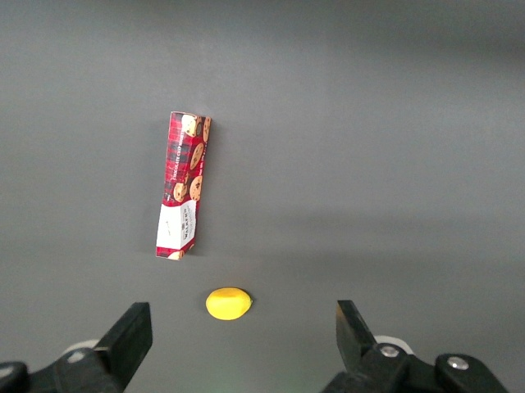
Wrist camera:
1. how wide the lemon @ (226, 303) is, in inches?
2.2 inches
2. In this picture, how far from the camera is the lemon @ (226, 303), in inches?
22.2 inches
3. Compare the real-world size of the box @ (189, 133) and the lemon @ (226, 303). Which is larger?
the box
